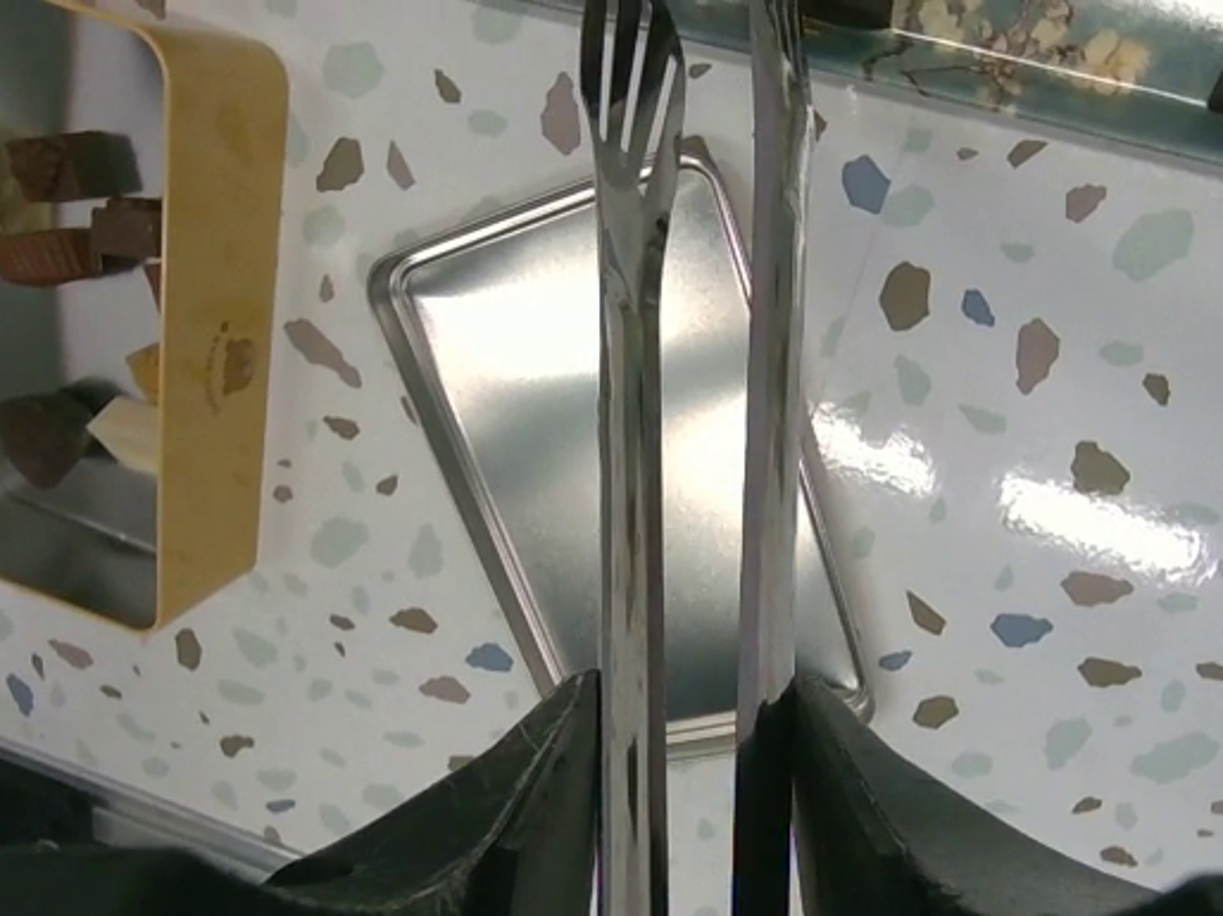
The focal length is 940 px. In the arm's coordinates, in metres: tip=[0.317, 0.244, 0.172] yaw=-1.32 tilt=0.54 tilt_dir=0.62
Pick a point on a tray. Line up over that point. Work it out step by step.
Tray: pixel (486, 310)
Spot straight below the gripper: (695, 698)
Error right in the image ~ -0.104 m
Error up in the image ~ 0.043 m
Image right, in the arm's axes = (cos(yaw), sin(yaw)) = (cos(-1.32), sin(-1.32)) = (0.248, -0.969)
Image up, in the arm's axes = (-sin(yaw), cos(yaw)) = (0.969, 0.248)
Move = error right * image right + error up * image up = -0.104 * (0.248, -0.969) + 0.043 * (0.969, 0.248) = (0.016, 0.111) m
Goal = tip + move = (0.317, 0.244) + (0.016, 0.111) = (0.333, 0.355) m
Distance to move = sqrt(0.016**2 + 0.111**2) = 0.112 m
Lined up before the move (within 0.02 m)? 0.112 >= 0.02, so no
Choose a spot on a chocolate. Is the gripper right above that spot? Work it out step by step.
Chocolate: pixel (44, 255)
Spot straight below the gripper: (695, 698)
Error right in the image ~ -0.243 m
Error up in the image ~ 0.060 m
Image right, in the arm's axes = (cos(yaw), sin(yaw)) = (cos(-1.32), sin(-1.32)) = (0.248, -0.969)
Image up, in the arm's axes = (-sin(yaw), cos(yaw)) = (0.969, 0.248)
Move = error right * image right + error up * image up = -0.243 * (0.248, -0.969) + 0.060 * (0.969, 0.248) = (-0.002, 0.250) m
Goal = tip + move = (0.317, 0.244) + (-0.002, 0.250) = (0.315, 0.494) m
Distance to move = sqrt((-0.002)**2 + 0.250**2) = 0.250 m
Lined up (within 0.02 m)? 0.250 >= 0.02, so no
